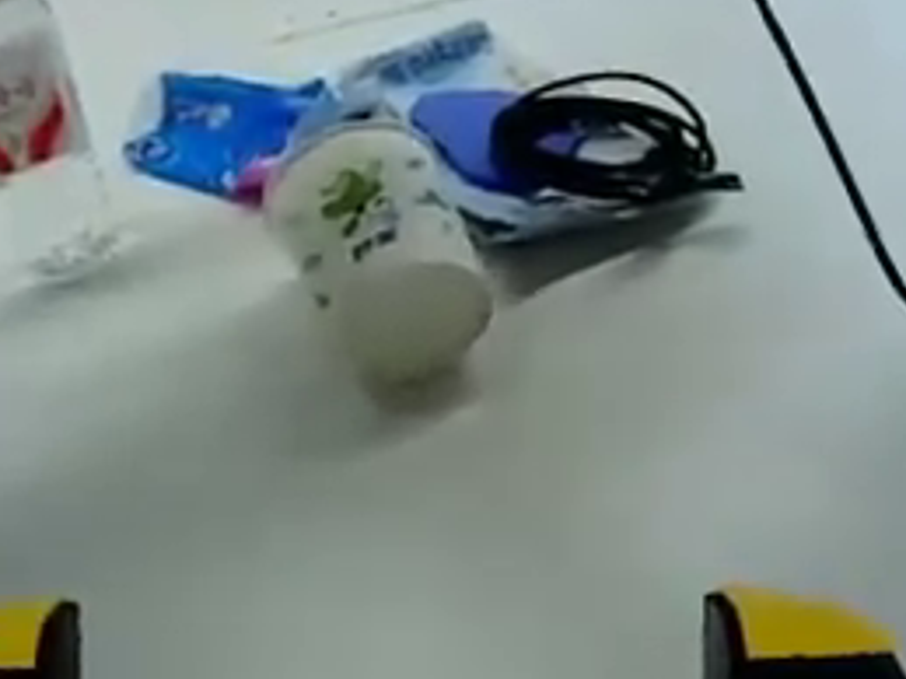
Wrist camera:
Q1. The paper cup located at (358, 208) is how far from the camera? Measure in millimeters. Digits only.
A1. 252

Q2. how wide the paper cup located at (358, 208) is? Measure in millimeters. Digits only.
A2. 54

